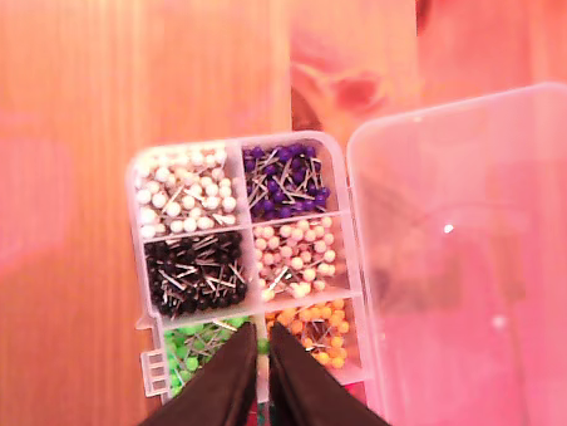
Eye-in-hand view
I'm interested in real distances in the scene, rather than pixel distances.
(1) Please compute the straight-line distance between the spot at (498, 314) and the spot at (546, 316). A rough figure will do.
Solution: ~0.02 m
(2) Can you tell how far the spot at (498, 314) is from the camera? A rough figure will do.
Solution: ~0.20 m
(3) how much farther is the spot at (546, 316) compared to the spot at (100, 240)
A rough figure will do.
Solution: ~0.04 m
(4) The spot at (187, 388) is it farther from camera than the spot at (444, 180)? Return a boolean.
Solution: False
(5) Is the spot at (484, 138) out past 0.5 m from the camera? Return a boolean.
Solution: False
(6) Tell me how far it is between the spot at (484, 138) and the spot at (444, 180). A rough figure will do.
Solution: ~0.02 m
